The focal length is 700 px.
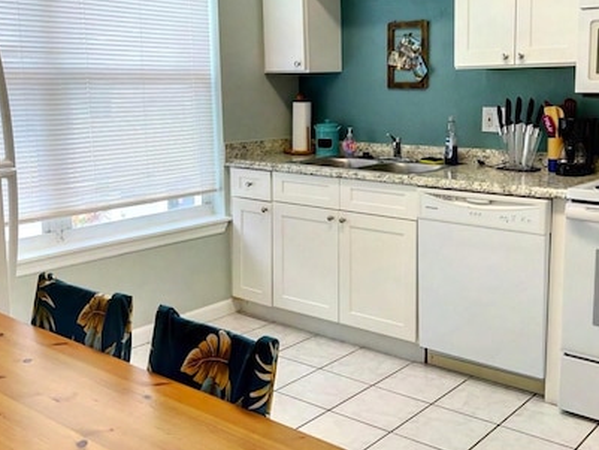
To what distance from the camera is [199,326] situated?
1631mm

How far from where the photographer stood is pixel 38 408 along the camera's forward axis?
1.42m

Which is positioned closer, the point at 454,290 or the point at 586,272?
the point at 586,272

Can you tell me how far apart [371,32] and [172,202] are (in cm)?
150

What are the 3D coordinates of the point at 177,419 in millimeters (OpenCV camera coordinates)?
(-229, 365, 1367)

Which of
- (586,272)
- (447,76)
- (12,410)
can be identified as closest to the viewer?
(12,410)

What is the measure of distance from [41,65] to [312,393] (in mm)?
1915

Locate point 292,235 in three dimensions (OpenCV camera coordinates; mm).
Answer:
(-37, 55, 3829)

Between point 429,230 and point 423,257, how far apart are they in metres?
0.14

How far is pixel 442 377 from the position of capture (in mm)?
3272

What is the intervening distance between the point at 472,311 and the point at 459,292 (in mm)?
103

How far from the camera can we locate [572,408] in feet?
9.20

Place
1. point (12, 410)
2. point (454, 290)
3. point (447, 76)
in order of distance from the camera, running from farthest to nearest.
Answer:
point (447, 76) → point (454, 290) → point (12, 410)

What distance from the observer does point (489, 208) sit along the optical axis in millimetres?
2955

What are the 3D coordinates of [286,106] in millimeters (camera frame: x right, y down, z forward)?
(-83, -746, 4420)

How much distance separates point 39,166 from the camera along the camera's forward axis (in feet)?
10.7

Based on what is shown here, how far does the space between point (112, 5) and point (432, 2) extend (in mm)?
1666

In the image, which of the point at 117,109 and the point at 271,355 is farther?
the point at 117,109

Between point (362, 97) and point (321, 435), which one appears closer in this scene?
point (321, 435)

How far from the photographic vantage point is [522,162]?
3295 mm

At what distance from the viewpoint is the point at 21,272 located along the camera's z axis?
3275mm

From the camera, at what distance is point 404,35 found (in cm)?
388

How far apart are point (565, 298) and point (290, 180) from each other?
1.59 meters
